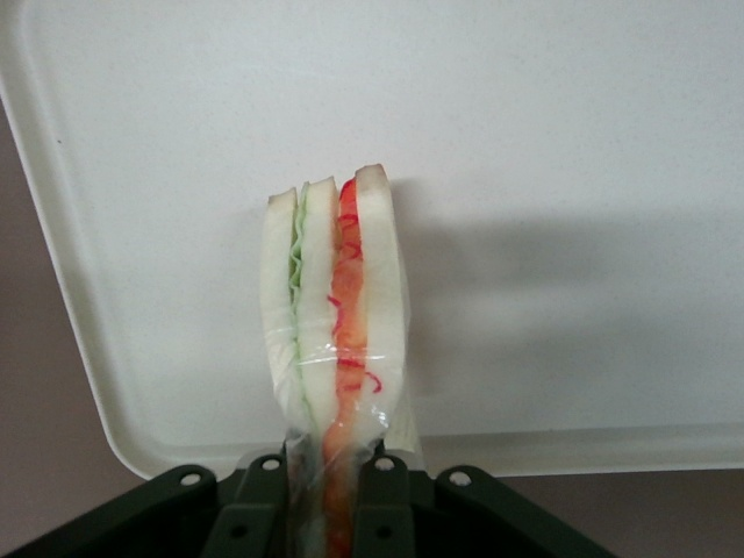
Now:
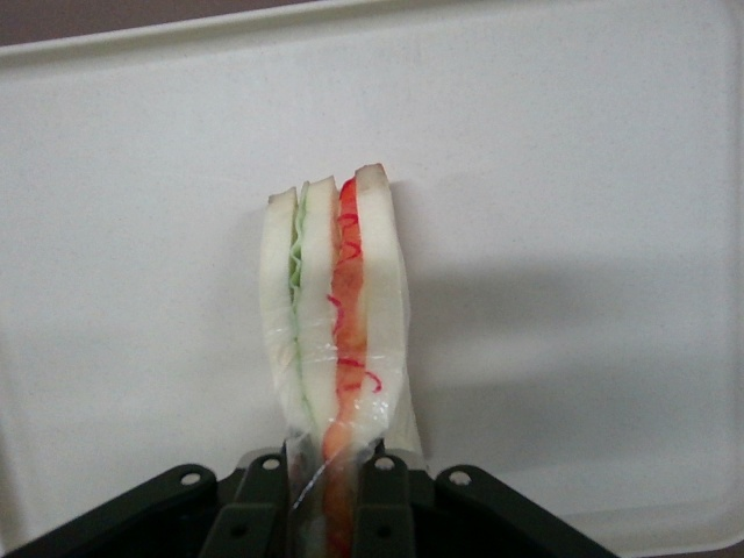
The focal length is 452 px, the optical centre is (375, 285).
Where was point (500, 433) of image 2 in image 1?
[577, 344]
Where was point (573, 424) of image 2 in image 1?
[654, 340]
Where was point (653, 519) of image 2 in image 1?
[727, 437]
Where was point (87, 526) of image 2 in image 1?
on the gripper
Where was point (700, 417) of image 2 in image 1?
out of view
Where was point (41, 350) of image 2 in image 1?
[134, 248]
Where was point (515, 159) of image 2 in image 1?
[622, 54]
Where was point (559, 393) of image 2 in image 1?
[643, 307]
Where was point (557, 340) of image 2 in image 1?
[646, 252]
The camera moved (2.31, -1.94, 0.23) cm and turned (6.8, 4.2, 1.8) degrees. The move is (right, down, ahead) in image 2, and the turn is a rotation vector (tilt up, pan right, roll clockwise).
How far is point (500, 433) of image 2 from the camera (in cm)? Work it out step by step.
Match in image 1: (577, 344)
Lens distortion: small
With the camera's turn undone = (577, 344) rotated by (-6.8, -4.2, -1.8) degrees = (545, 391)
Disparity in x = 545 - 500 = 45 px
Pixels from centre = 545 - 375 = 170 px
Depth = (focal length * move right - pixels from centre * move ahead) / disparity = (452 * 2.31 - 170 * 0.23) / 45 = (1044.12 - 39.1) / 45 = 1005.02 / 45 = 22.3 cm
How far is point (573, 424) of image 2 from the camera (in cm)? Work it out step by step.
Match in image 1: (654, 340)
Lens distortion: small
With the camera's turn undone = (654, 340) rotated by (-6.8, -4.2, -1.8) degrees = (617, 384)
Disparity in x = 617 - 573 = 44 px
Pixels from centre = 617 - 375 = 242 px
Depth = (focal length * move right - pixels from centre * move ahead) / disparity = (452 * 2.31 - 242 * 0.23) / 44 = (1044.12 - 55.66) / 44 = 988.46 / 44 = 22.5 cm
